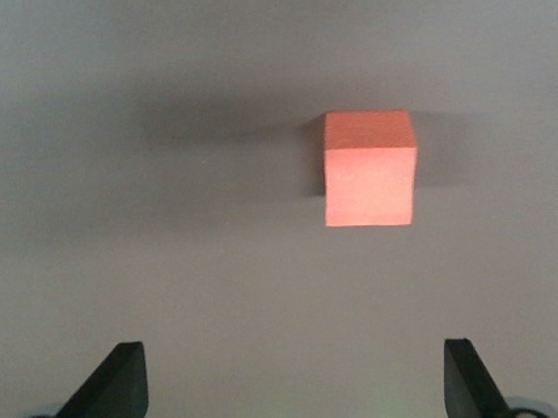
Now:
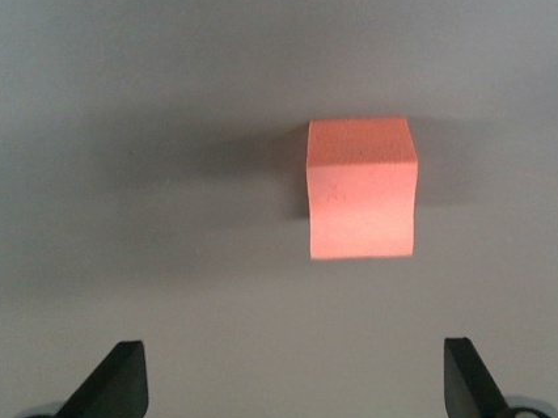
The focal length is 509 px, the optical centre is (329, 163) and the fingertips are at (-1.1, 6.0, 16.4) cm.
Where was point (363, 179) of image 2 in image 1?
[371, 159]
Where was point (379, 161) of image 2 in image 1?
[385, 146]
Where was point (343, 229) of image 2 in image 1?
[354, 203]
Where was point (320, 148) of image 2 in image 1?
[335, 134]
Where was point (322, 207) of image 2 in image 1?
[337, 184]
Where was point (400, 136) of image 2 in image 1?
[402, 127]
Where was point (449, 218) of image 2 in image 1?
[445, 197]
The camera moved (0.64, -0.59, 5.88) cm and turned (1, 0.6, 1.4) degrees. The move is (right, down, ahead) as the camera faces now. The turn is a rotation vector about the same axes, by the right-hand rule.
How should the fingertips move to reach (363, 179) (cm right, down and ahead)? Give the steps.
Same point in image 1: (371, 159)
Lens distortion: small, but the shift is too small to rely on once the turn is undone
Depth by eye ≈ 27.0 cm
Right of the camera = (x - centre x) · depth / focal length = (363 - 329) · 27.0 / 509 = 1.8 cm
Down from the camera = (y - centre y) · depth / focal length = (179 - 163) · 27.0 / 509 = 0.8 cm
From the fingertips = (right, down, depth) - fingertips = (1.8, 0.8, 27.0) - (-1.1, 6.0, 16.4) = (2.9, -5.2, 10.6) cm
Between the fingers? no
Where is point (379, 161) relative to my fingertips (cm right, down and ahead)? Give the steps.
Same point in image 1: (385, 146)
Lens distortion: small
With the camera's turn undone = (385, 146) rotated by (-1, -0.6, -1.4) degrees = (379, 154)
Shift in y = 154 - 161 = -7 px, too small to triangulate
Depth by eye ≈ 26.8 cm
Right of the camera = (x - centre x) · depth / focal length = (379 - 329) · 26.8 / 509 = 2.6 cm
Down from the camera = (y - centre y) · depth / focal length = (161 - 163) · 26.8 / 509 = -0.1 cm
From the fingertips = (right, down, depth) - fingertips = (2.6, -0.1, 26.8) - (-1.1, 6.0, 16.4) = (3.7, -6.1, 10.4) cm
Between the fingers? no
